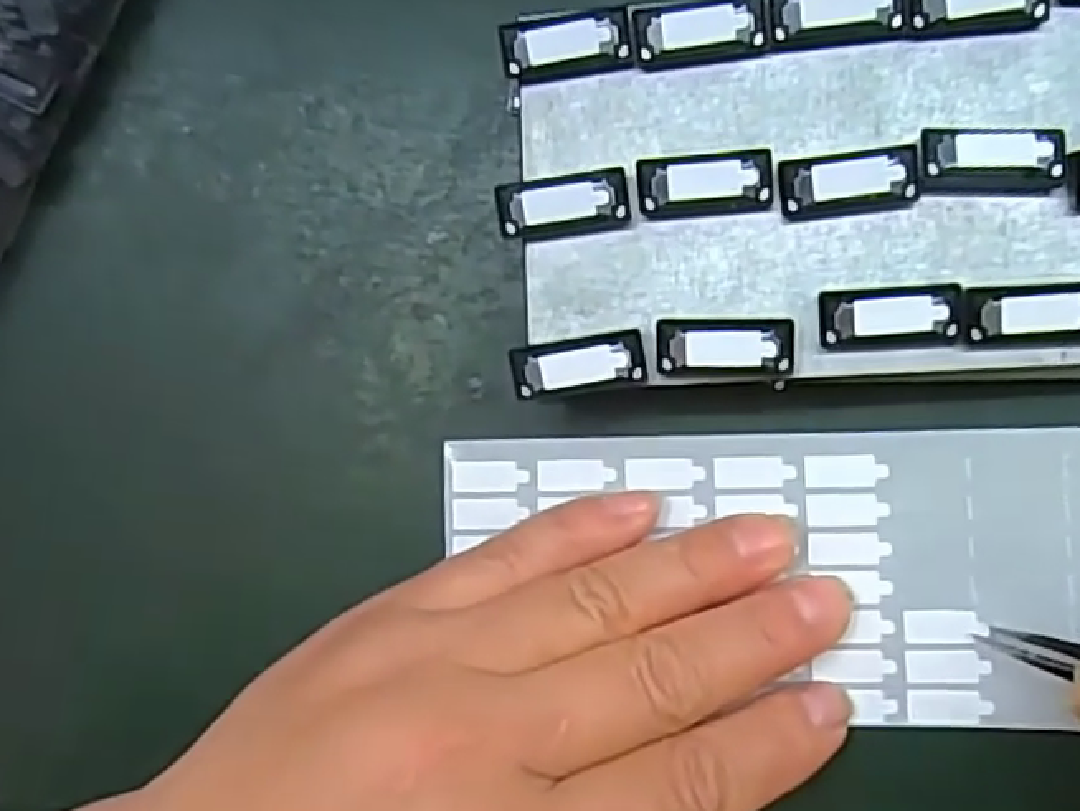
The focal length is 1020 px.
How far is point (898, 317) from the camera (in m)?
0.196
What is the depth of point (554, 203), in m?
0.205
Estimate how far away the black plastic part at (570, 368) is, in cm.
20.6
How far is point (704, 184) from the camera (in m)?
0.202
